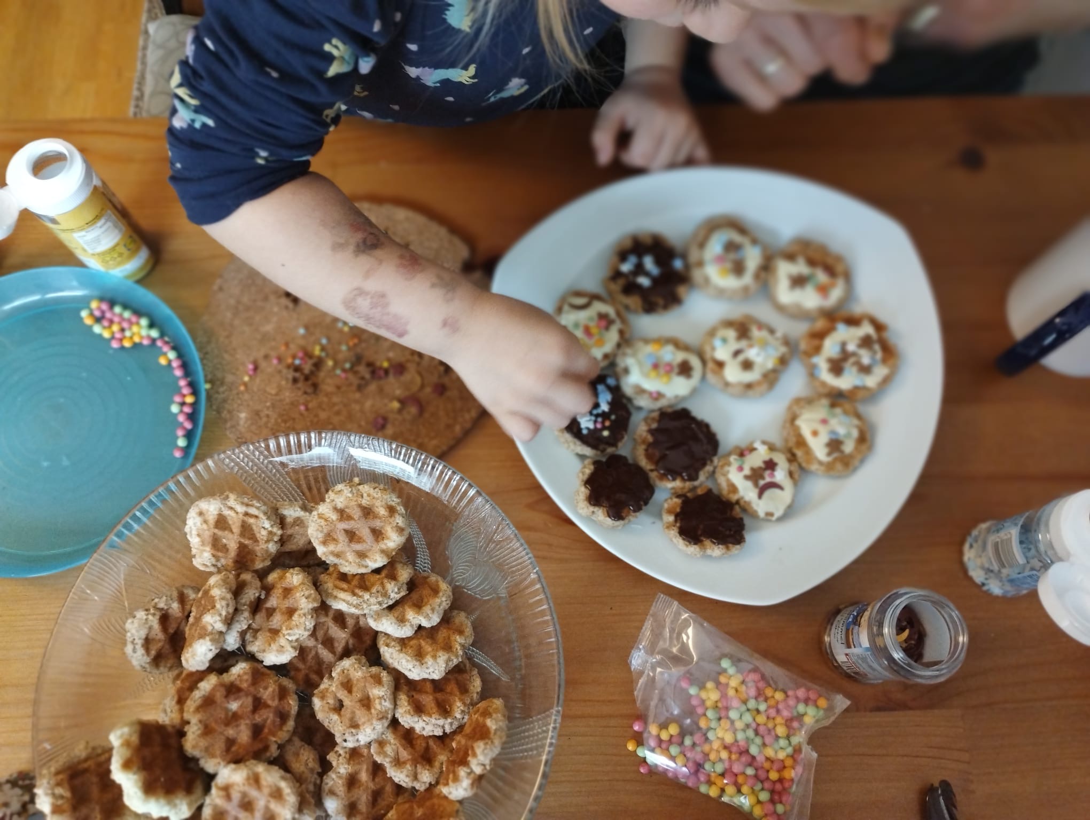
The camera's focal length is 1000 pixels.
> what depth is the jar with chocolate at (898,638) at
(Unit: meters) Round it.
0.56 meters
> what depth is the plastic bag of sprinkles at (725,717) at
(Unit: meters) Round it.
0.58 meters
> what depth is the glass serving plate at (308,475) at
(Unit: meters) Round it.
0.56 meters
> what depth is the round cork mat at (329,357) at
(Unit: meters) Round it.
0.62 meters
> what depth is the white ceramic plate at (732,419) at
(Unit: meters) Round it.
0.66 meters
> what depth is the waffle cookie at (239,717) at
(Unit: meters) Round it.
0.50 meters
